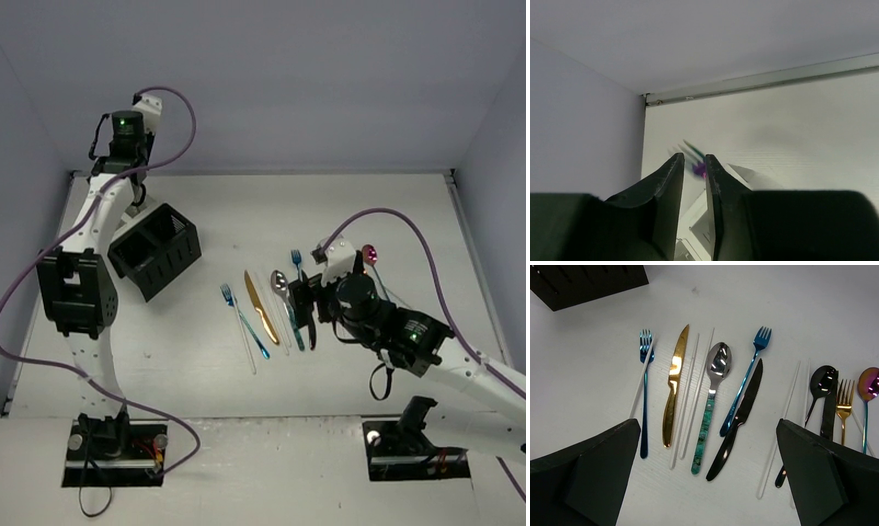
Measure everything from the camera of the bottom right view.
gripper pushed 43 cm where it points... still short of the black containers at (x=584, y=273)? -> Nope.
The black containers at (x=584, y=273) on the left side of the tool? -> Yep.
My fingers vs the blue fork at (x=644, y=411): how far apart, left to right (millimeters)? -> The sideways correction needed to align the end effector with the blue fork at (x=644, y=411) is 99 mm left.
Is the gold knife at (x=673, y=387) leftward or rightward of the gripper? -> To reach the gold knife at (x=673, y=387), the hand has to go left.
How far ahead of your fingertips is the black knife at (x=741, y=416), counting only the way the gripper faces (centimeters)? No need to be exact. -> For the fingertips to be even with the black knife at (x=741, y=416), the arm must advance 13 cm.
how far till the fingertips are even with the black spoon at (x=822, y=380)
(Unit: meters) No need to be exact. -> The forward distance from the fingertips along the tool axis to the black spoon at (x=822, y=380) is 0.17 m.
